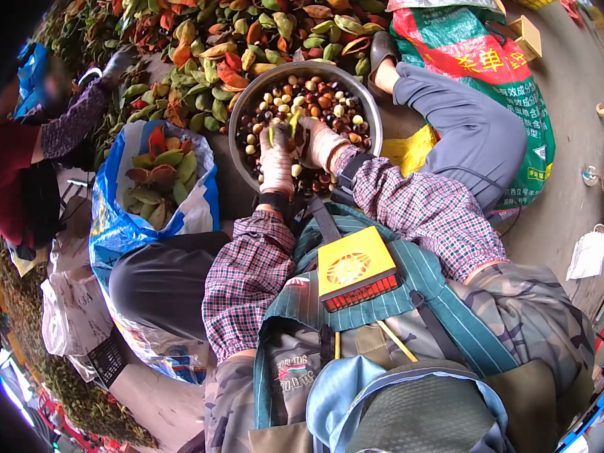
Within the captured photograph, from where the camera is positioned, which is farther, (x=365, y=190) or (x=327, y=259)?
(x=365, y=190)

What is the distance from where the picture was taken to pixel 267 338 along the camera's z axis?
0.243 metres

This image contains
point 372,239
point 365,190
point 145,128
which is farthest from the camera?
point 145,128

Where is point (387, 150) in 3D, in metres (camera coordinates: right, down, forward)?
(0.225, -0.206, 0.568)

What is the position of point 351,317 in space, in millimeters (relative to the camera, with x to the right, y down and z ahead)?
(47, 90, 212)

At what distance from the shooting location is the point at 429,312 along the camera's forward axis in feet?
0.543

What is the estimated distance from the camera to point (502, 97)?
32.1 cm

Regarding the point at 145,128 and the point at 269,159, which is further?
the point at 145,128

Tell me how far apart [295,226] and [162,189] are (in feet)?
1.196

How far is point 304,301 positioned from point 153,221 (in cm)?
45.7

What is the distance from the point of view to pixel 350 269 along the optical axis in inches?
9.82

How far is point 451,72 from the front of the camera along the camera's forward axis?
40.0 cm

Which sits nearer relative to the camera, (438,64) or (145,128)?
(438,64)

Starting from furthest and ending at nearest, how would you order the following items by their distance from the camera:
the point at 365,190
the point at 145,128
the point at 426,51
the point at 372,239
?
the point at 145,128
the point at 426,51
the point at 365,190
the point at 372,239

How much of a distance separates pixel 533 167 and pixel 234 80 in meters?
0.770

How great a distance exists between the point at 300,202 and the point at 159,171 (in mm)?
369

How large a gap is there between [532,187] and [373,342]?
1.968 feet

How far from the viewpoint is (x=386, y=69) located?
45.0cm

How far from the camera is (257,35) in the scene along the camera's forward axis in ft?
1.449

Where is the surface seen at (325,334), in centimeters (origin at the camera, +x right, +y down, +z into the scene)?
(2.0, 9.9, 19.7)

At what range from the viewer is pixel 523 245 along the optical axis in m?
0.524

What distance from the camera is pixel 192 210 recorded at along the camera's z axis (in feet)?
1.272

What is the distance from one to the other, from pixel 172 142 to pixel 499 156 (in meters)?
0.721
